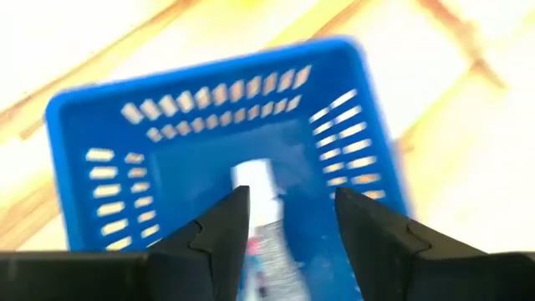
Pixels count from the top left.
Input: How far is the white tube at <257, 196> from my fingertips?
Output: Estimated at 2.8 centimetres.
